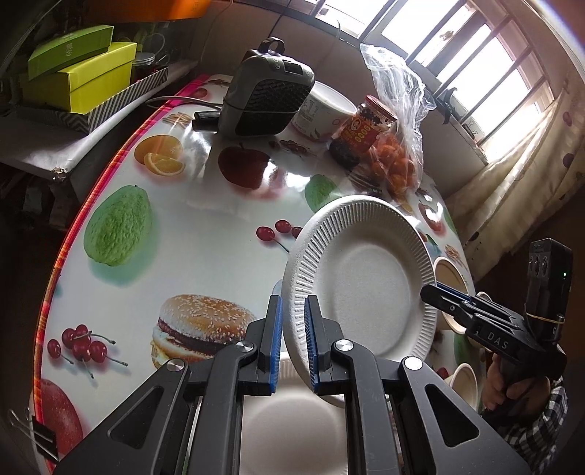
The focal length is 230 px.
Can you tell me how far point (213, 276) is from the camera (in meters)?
0.195

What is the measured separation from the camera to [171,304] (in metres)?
0.167

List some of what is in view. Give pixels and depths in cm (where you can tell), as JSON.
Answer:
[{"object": "white ribbed paper plate", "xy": [365, 277], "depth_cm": 17.6}, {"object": "binder clip", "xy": [40, 434]}, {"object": "grey fan heater", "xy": [267, 87], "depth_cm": 22.1}]

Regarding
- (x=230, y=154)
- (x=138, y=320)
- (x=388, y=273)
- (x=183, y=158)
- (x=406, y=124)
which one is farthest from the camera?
(x=406, y=124)

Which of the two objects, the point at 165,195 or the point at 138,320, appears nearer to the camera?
the point at 138,320

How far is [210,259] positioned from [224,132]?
0.610 feet

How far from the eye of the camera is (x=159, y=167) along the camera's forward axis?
21.9cm

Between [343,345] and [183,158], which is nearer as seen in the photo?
[343,345]

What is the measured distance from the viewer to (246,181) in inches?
10.53

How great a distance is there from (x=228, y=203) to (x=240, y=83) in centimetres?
14.7

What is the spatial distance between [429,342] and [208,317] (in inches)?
8.13

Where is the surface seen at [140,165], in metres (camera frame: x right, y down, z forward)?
(-0.175, -0.093, 0.208)

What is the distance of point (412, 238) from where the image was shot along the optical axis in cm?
20.2

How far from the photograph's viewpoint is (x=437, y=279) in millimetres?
317

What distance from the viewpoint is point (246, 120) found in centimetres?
25.9

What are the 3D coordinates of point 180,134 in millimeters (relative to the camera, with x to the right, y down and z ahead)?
(-153, -154, 256)

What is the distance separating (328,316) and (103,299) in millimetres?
185

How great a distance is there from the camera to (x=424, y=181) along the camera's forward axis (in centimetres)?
56.1
